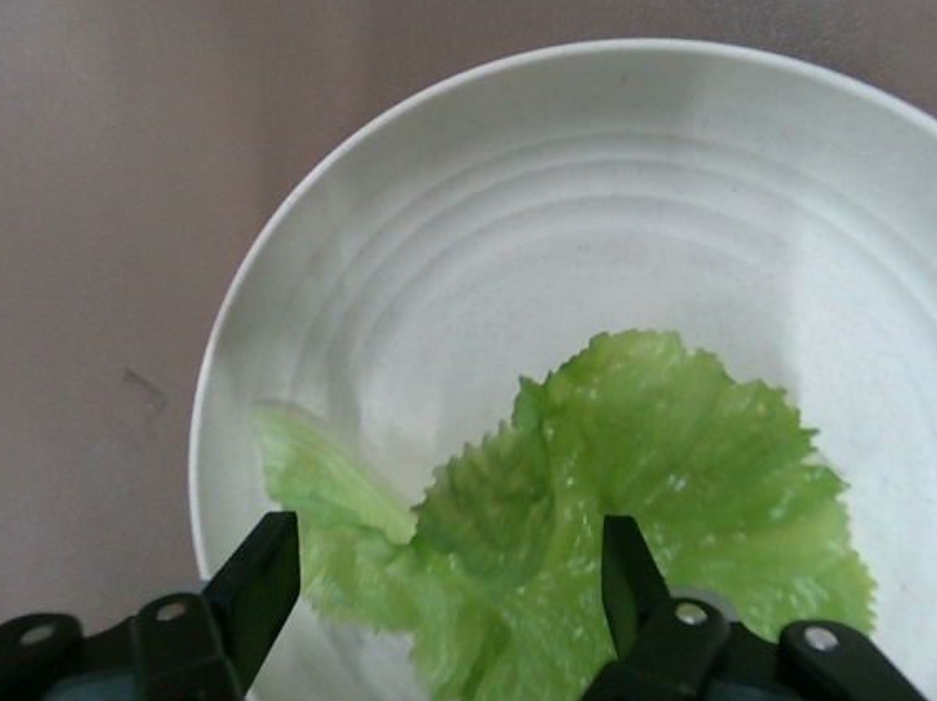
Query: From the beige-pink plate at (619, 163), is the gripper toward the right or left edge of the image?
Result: left
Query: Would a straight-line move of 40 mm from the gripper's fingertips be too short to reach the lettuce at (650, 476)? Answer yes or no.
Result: yes
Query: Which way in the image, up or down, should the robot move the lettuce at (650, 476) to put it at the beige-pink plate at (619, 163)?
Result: up
